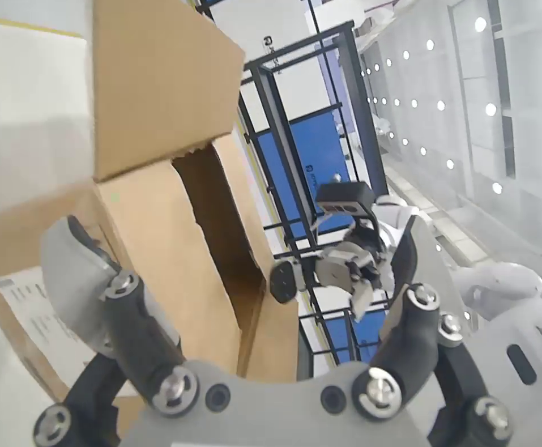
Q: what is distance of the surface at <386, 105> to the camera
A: 6645mm.
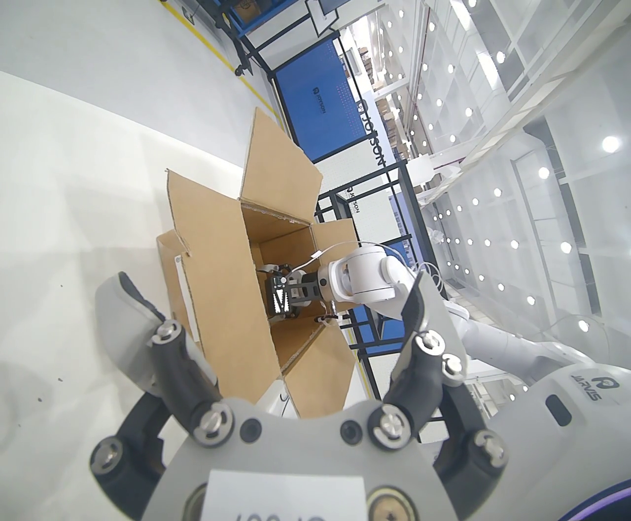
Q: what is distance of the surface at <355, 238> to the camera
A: 619mm.
